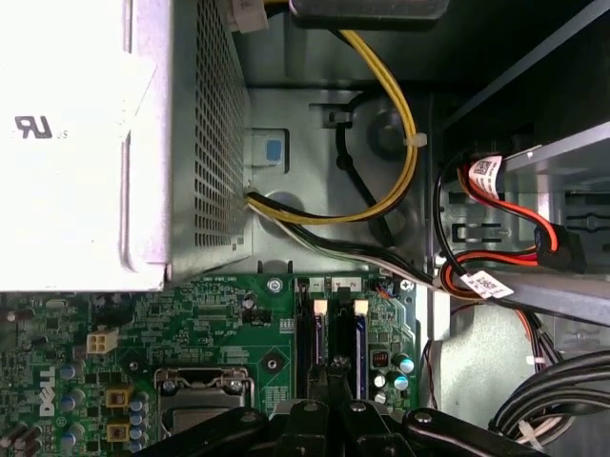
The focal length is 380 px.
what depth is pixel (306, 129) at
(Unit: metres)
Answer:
0.22 metres
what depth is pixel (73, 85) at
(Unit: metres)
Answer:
0.07 metres
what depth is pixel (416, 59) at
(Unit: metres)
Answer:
0.18 metres
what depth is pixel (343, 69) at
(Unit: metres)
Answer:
0.20 metres
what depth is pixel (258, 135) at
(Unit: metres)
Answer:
0.22 metres
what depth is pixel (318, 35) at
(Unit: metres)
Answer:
0.16 metres
